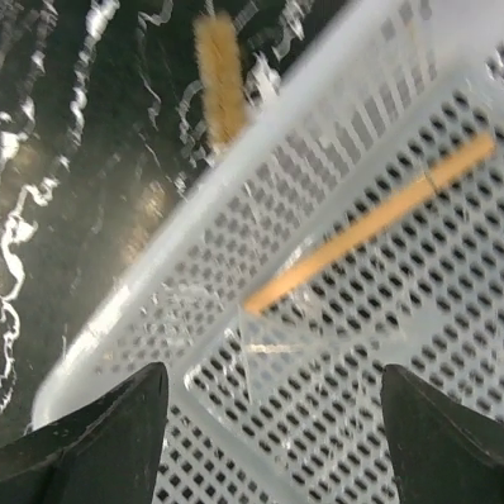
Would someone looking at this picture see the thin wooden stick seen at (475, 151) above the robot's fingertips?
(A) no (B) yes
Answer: (B)
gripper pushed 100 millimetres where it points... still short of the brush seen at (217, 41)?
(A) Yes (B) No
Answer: (A)
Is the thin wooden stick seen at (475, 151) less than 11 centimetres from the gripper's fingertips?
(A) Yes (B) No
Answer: (B)
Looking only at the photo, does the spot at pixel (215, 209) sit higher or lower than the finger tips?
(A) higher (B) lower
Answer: (A)
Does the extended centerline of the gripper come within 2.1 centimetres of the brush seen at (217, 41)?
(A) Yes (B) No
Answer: (B)
